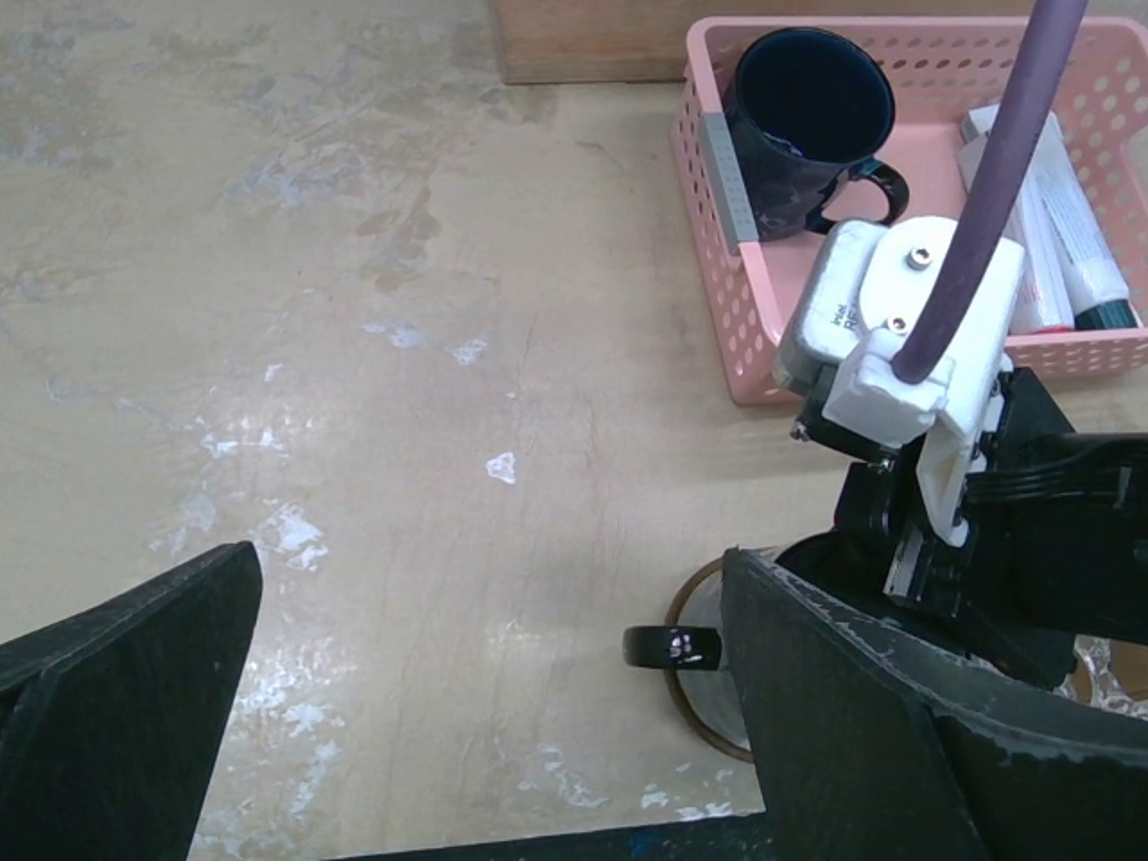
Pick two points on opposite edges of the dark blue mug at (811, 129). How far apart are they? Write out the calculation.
Physical size ~ 9.0 cm
Opposite edges: (733, 142), (893, 117)
Apparent size = sqrt((893 - 733)**2 + (142 - 117)**2) = 162 px
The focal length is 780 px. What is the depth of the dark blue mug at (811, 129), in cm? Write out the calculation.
Depth = focal length * physical size / apparent size = 780 * 9.0 / 162 = 43.3 cm
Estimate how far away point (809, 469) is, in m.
0.43
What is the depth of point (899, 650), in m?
0.09
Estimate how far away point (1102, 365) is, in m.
0.44
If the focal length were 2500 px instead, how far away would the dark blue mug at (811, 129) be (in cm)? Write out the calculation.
Depth = focal length * physical size / apparent size = 2500 * 9.0 / 162 = 138.9 cm
